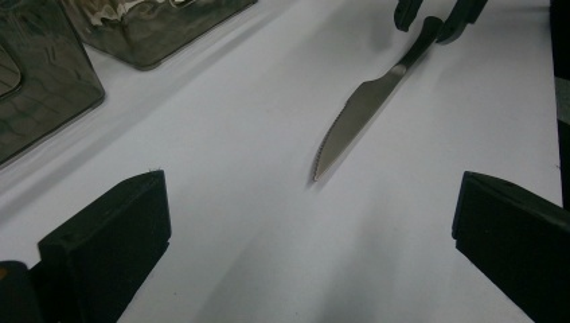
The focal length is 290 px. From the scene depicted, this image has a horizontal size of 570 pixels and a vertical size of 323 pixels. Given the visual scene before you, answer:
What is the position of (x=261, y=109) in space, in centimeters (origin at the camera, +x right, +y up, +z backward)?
(-1.5, 3.4, -19.0)

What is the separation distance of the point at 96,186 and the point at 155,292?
0.07 meters

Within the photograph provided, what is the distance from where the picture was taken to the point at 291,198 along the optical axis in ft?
0.50

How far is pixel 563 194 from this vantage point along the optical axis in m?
0.17

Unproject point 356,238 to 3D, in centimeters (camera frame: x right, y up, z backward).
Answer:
(3.4, -3.7, -14.0)

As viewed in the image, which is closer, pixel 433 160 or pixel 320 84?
pixel 433 160

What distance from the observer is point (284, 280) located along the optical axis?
12.6cm

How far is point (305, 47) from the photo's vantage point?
24.0 cm

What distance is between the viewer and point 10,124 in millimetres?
144

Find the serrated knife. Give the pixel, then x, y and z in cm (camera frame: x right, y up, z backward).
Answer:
[363, 101], at (5.4, 4.1, -20.0)

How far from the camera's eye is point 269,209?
0.15 meters

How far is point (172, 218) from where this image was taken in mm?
140

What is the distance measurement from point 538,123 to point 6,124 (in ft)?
1.05

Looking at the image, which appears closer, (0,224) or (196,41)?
(0,224)

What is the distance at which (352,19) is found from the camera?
27.6cm

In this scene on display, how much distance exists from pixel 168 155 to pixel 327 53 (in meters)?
0.15

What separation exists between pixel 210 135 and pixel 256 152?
0.03 meters

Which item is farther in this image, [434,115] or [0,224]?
[434,115]
